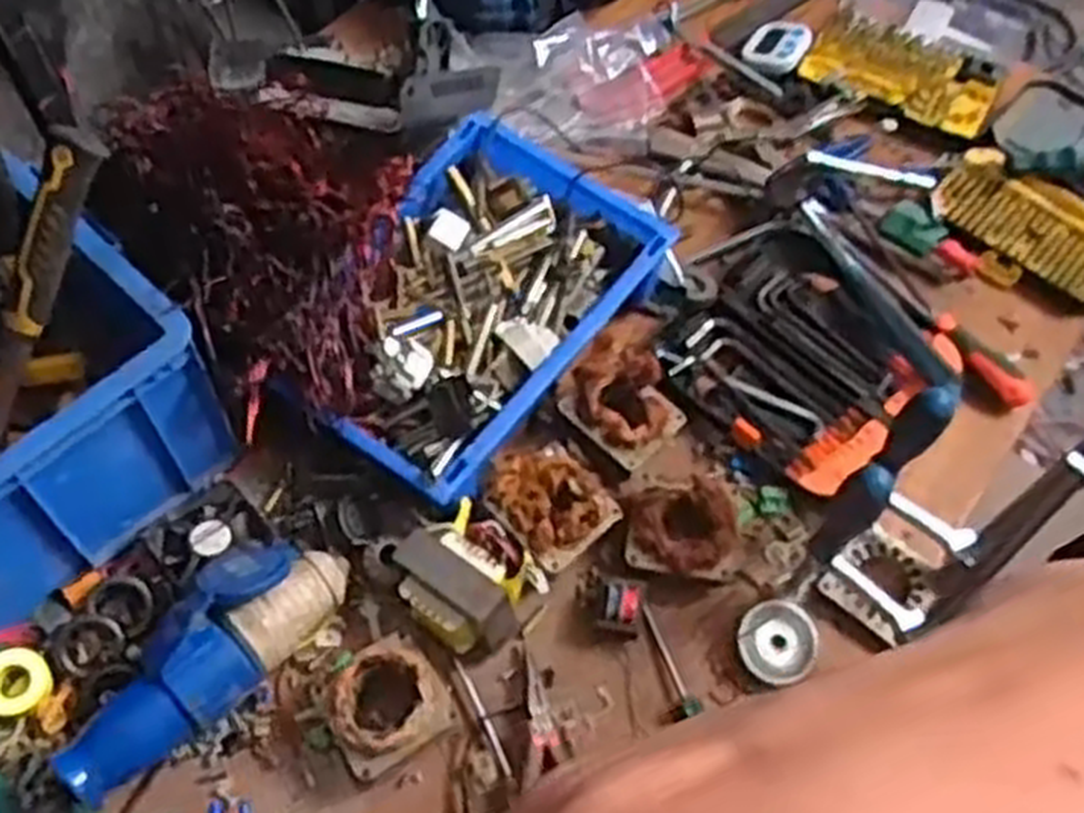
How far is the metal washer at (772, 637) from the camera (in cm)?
83.8
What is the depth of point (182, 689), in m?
0.759
